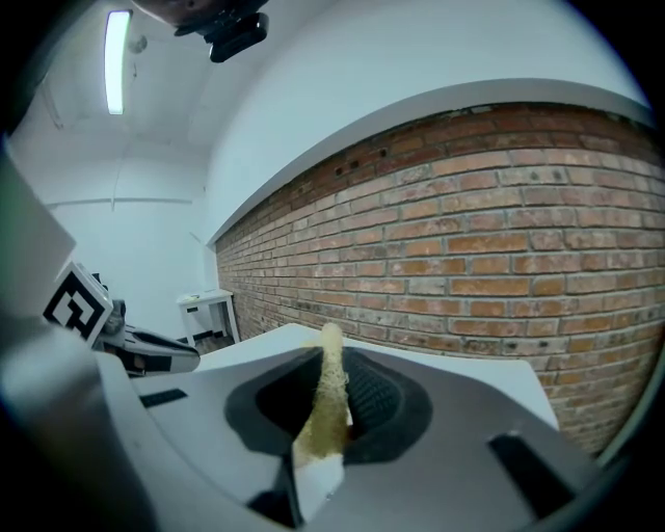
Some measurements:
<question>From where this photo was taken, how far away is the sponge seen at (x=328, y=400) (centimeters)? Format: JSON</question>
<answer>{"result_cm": 9}</answer>
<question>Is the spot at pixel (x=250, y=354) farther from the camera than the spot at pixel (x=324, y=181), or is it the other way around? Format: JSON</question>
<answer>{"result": "spot at pixel (x=324, y=181)"}</answer>
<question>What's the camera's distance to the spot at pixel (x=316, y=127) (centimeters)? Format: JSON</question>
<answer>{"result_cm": 46}</answer>
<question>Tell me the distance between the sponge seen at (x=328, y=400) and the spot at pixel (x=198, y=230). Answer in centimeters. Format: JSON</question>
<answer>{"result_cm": 275}</answer>
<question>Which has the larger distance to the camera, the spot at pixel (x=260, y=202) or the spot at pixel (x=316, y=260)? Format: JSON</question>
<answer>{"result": "spot at pixel (x=260, y=202)"}</answer>
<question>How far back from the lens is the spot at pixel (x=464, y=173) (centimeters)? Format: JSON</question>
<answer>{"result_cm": 32}</answer>
